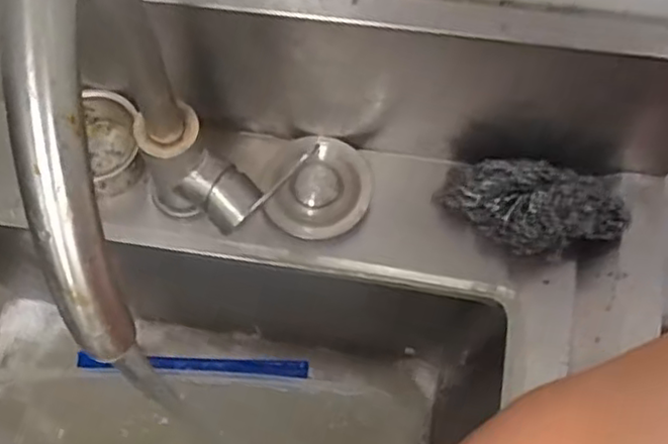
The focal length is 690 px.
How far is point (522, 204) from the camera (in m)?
0.475
